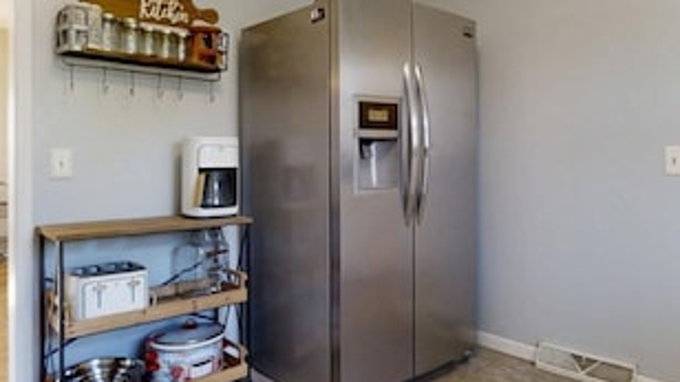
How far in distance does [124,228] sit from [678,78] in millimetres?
2437

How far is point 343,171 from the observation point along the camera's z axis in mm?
2286

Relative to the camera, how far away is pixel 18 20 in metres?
2.21

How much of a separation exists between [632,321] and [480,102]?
134cm

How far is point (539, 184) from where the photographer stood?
9.06ft

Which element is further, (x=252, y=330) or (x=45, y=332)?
(x=252, y=330)

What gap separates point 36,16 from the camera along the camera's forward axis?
7.39 ft

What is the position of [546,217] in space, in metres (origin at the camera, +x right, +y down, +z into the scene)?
(1.08, 0.13, 2.75)

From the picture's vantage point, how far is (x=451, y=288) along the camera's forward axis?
2.76 m

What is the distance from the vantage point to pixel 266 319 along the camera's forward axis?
2.77 meters

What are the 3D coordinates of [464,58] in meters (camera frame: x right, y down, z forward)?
(0.66, -0.70, 2.73)

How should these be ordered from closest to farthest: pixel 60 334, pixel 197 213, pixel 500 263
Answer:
1. pixel 60 334
2. pixel 197 213
3. pixel 500 263

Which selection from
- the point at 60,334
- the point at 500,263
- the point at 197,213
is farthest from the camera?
the point at 500,263

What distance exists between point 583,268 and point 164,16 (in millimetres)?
2370

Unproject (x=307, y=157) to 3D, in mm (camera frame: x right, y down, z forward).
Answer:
(-138, -159, 2417)

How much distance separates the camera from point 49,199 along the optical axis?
2.34 m

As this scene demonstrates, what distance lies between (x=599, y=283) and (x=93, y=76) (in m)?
2.56

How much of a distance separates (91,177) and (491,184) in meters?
2.04

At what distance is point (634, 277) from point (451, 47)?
4.56 feet

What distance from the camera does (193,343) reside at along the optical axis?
2442 mm

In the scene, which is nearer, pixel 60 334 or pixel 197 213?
pixel 60 334

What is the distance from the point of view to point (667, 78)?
89.1 inches

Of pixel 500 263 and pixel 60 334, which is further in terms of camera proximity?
pixel 500 263
